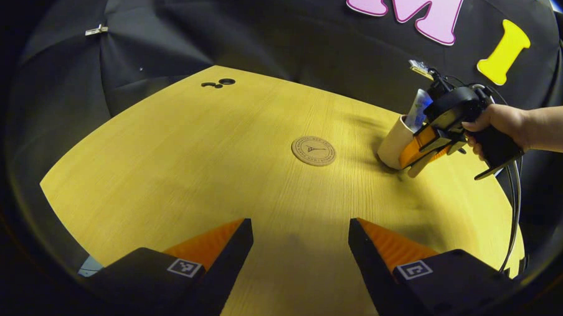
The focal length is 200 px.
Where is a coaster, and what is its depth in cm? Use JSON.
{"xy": [314, 150], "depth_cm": 38.3}
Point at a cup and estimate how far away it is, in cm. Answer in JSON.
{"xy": [394, 142], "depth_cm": 36.2}
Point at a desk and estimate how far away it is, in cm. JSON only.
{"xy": [185, 167], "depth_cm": 26.9}
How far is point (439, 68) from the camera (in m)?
0.51
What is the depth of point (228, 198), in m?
0.25
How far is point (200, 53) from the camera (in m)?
0.58
